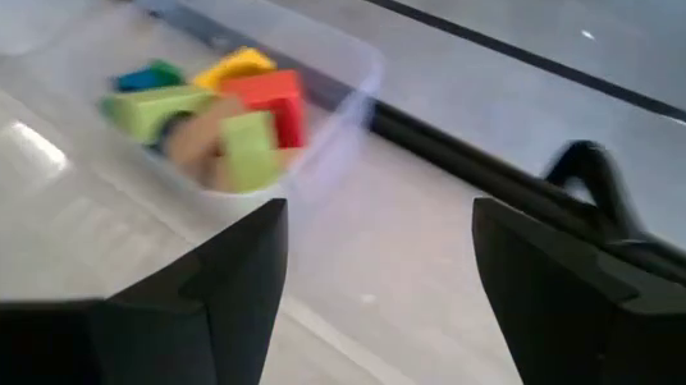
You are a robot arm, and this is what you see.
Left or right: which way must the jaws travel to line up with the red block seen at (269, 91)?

left

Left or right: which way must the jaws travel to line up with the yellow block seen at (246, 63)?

left

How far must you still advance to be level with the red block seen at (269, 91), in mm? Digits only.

216

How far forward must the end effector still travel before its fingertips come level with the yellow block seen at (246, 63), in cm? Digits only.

25.0

